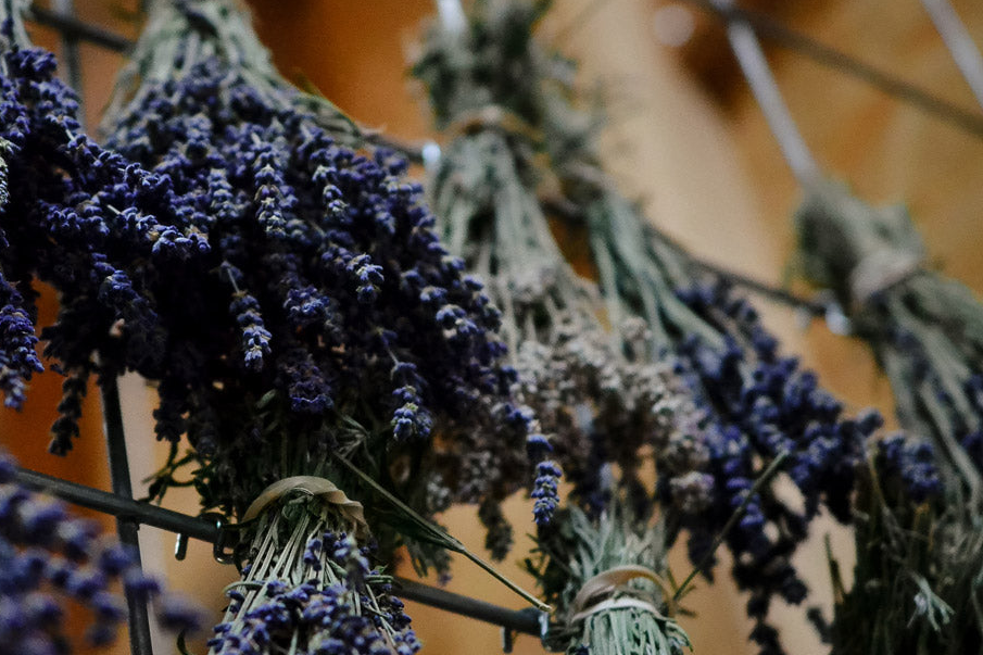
camera depth of the lavender bundle @ <284, 262> (inches) = 24.9
real distance the bundle of dried herbs @ <719, 387> to the lavender bundle @ <284, 262> (inches) = 11.0
how much farther the bundle of dried herbs @ <719, 387> is than the raffia tie @ <307, 491> (inches) = 7.7
